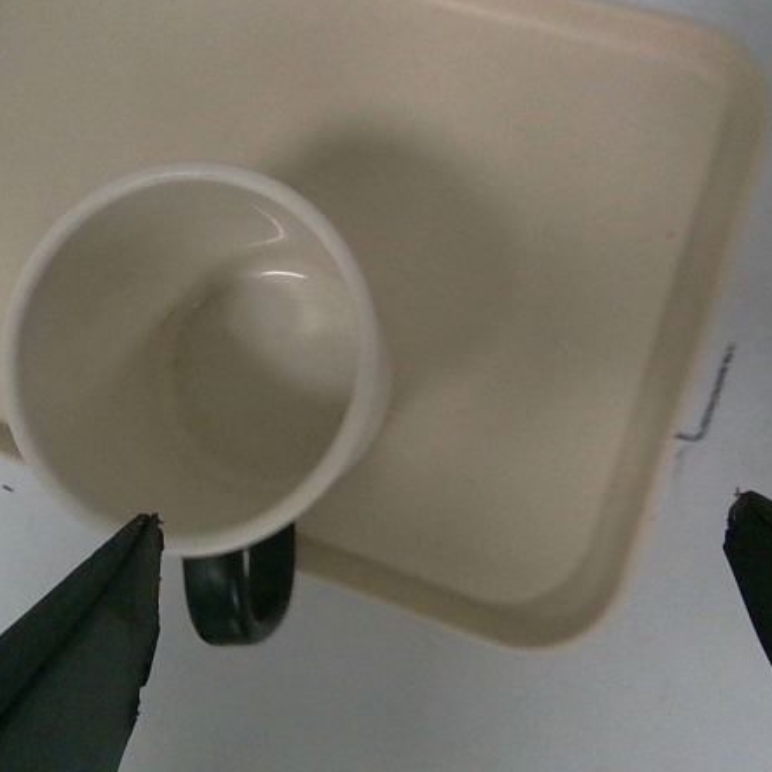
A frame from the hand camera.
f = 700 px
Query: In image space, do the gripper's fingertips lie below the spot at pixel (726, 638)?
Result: no
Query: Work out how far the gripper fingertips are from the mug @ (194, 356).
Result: 17.4cm
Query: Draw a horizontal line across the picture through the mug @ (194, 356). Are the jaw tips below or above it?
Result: below
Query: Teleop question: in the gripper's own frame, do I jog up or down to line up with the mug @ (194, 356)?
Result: down
